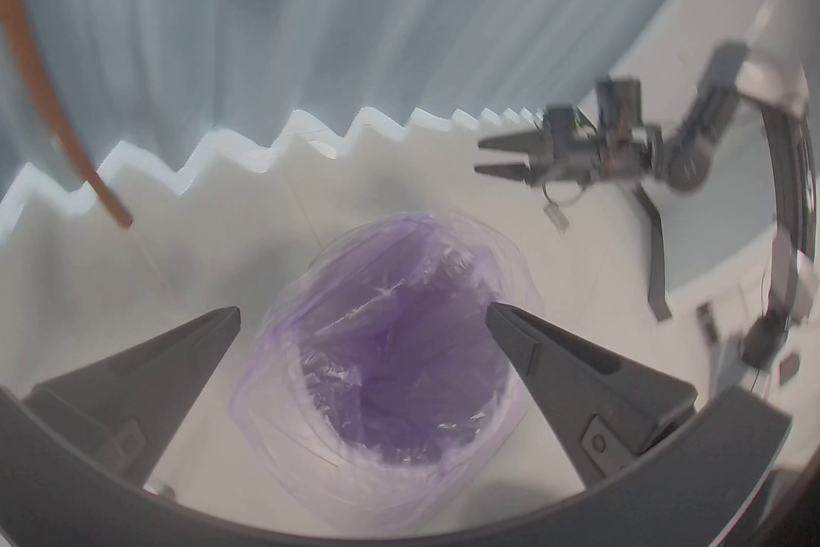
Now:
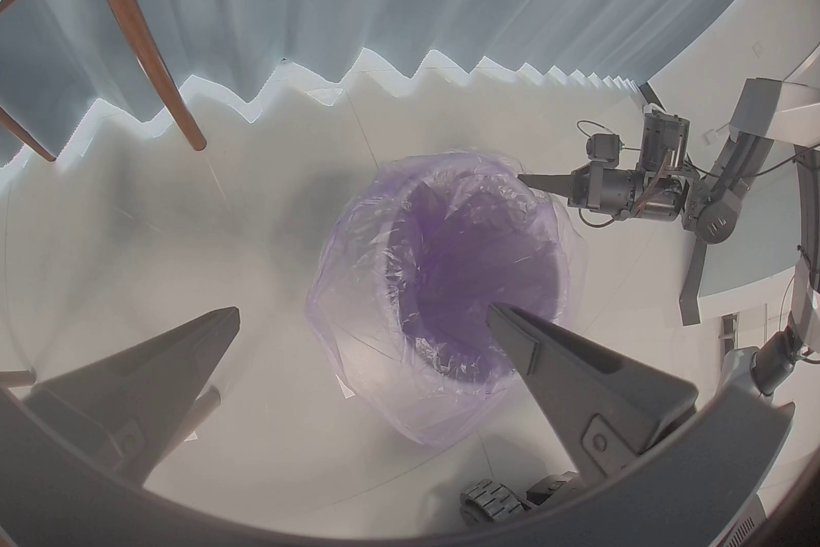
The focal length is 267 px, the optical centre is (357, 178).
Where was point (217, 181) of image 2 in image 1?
[145, 259]
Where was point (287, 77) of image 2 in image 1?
[216, 144]
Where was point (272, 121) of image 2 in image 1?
[203, 192]
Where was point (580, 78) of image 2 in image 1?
[513, 116]
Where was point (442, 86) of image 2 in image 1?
[378, 142]
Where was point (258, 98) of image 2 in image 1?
[187, 168]
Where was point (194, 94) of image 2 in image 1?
[121, 164]
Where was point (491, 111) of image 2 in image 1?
[429, 161]
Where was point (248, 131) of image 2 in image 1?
[177, 204]
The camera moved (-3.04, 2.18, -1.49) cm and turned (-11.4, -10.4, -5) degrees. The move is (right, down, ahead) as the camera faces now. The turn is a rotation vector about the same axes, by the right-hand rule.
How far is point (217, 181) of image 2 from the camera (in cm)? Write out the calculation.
Same point in image 1: (145, 259)
Lens distortion: too large to triangulate
Estimated depth ≈ 43.9 cm
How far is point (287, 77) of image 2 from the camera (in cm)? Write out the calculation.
Same point in image 1: (216, 144)
Lens distortion: too large to triangulate
Estimated depth ≈ 56.3 cm
